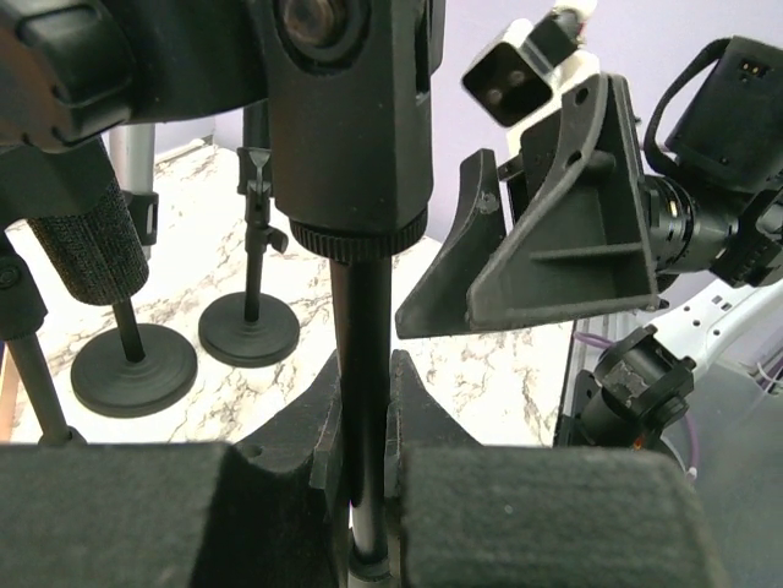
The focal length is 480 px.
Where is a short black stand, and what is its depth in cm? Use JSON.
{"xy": [248, 330], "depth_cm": 53.6}
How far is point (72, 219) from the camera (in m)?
0.198
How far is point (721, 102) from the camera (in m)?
0.228
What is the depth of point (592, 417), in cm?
53.8
